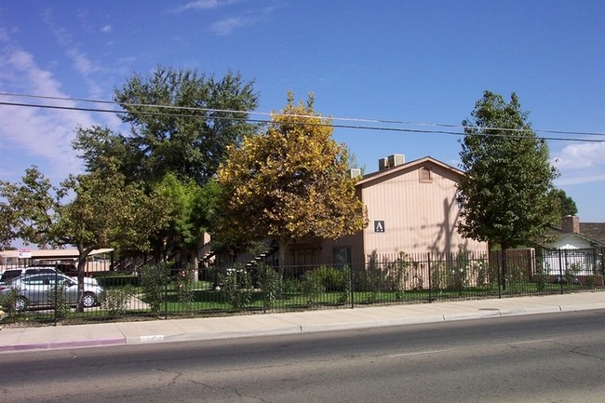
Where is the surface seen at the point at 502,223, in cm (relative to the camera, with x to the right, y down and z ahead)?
(836, 93, 2372)

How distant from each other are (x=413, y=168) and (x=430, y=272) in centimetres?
897

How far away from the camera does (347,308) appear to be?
1947 centimetres

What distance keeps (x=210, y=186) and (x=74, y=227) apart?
61.3 feet

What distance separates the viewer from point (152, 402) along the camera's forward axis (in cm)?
729

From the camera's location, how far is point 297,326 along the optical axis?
15320 millimetres

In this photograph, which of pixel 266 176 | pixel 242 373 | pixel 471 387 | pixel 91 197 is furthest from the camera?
pixel 266 176

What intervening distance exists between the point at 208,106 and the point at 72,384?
33621 mm

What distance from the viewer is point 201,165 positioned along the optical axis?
42.2 m

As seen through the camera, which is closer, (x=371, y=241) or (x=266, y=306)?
(x=266, y=306)

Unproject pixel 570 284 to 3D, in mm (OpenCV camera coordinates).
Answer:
(11414, 3533, 24172)

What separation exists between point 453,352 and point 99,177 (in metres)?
12.9

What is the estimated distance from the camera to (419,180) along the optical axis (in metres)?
29.1

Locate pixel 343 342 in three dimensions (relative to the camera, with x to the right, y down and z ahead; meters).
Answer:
(0.91, 3.10, 12.41)

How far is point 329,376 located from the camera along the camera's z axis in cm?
863

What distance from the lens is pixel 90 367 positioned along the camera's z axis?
401 inches

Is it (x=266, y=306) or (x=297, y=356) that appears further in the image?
(x=266, y=306)

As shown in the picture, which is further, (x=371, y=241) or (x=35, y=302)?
(x=371, y=241)

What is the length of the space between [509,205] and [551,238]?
170 inches

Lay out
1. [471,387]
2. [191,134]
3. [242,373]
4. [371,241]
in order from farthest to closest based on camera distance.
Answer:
1. [191,134]
2. [371,241]
3. [242,373]
4. [471,387]

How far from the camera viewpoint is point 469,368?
8.94 meters

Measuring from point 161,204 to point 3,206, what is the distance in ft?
15.6

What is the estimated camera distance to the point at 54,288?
17172 millimetres
